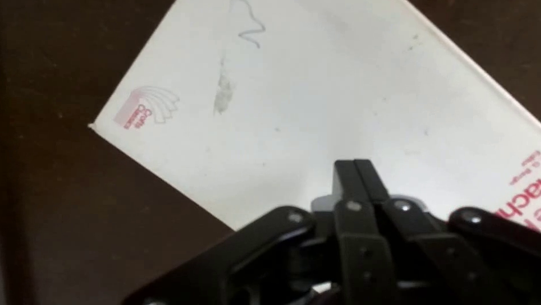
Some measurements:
Which has the larger distance to the camera, the spot at x=5, y=291 or the spot at x=476, y=31?
the spot at x=5, y=291
